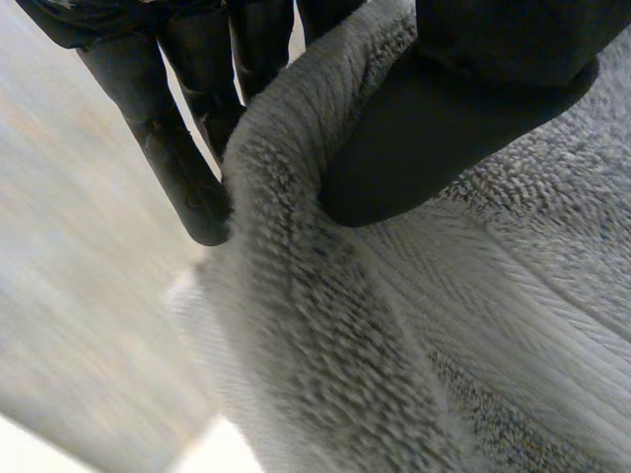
Which of the surface at 3,272 and the surface at 184,373 is at the front, depth-wise? Answer: The surface at 3,272.
Distance between the surface at 3,272 and the surface at 77,113 please
(Unit: centimetres) Answer: My estimate is 20.6 centimeters.
Which sits in front relative to the camera, the surface at 196,383 or the surface at 97,195? Answer: The surface at 97,195 is in front.
Along the viewing direction, how far away is the surface at 65,292? (Unit: centimetres) Answer: 47.6 centimeters from the camera.
How far from the camera would you say the surface at 77,113 is? (Unit: centimetres) Answer: 45.6 centimeters from the camera.
dist the surface at 184,373 to the surface at 196,383? (Unit: centimetres) Answer: I'd say 2.4 centimeters.
